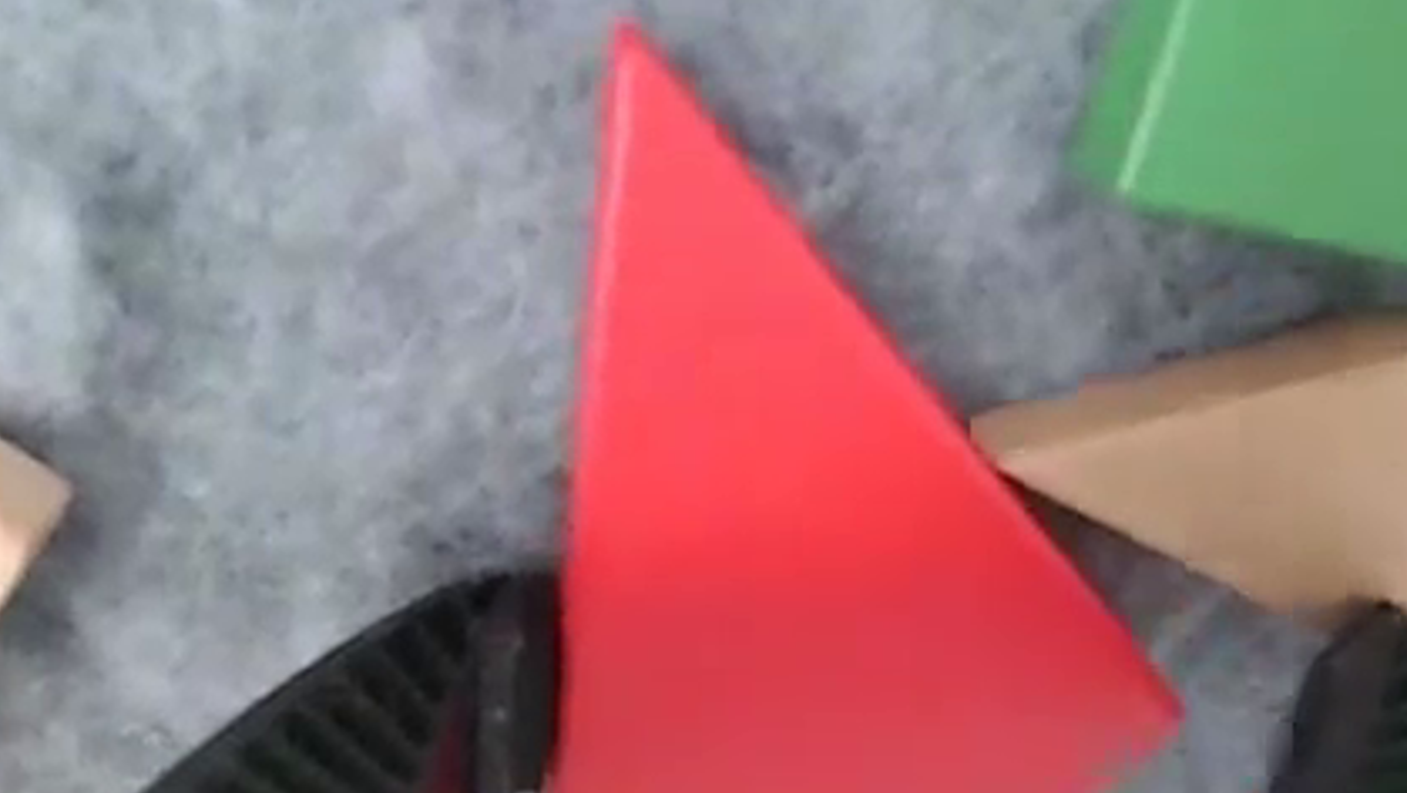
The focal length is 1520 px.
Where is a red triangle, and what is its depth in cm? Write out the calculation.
Pixel: (844, 680)
Edges: (565, 590), (1133, 642)
Size in pixels = sqrt((1133 - 565)^2 + (642 - 590)^2) = 570 px
Actual size ≈ 4.2 cm
Depth = focal length * actual size / size in pixels = 1520 * 4.2 / 570 = 11.2 cm
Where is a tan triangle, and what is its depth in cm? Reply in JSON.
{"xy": [1294, 465], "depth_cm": 11.1}
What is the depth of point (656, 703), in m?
0.112
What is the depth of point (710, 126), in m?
0.098
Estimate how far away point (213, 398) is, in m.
0.109
